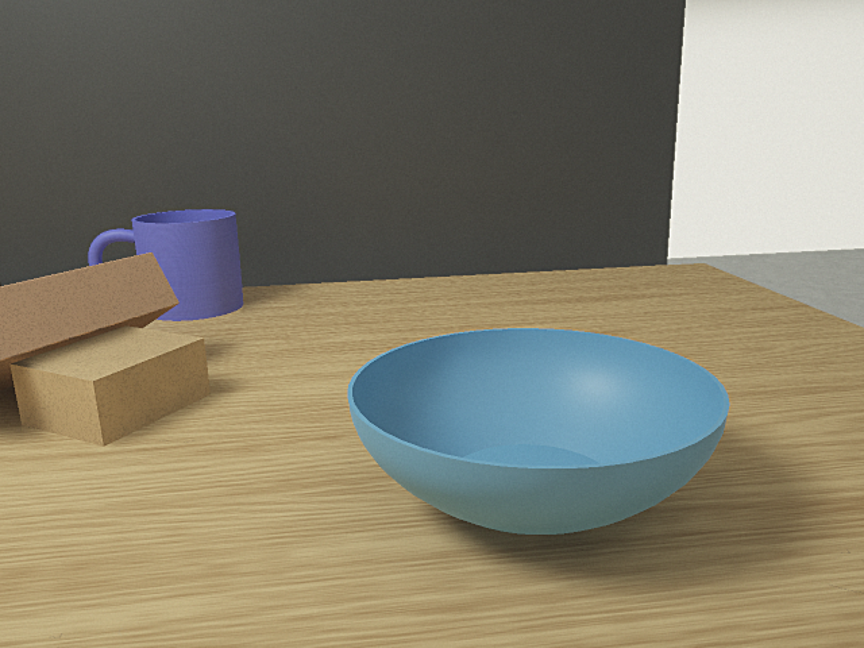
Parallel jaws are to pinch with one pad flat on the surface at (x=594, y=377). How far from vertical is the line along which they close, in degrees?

57°

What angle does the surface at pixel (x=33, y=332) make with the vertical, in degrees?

30°

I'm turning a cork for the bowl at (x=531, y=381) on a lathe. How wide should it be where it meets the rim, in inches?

6in

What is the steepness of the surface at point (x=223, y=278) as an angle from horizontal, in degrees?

89°

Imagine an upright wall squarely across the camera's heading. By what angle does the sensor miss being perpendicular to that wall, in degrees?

74°

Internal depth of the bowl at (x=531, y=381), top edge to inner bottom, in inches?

2in

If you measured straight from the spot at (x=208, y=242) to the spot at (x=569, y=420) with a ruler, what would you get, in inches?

13in

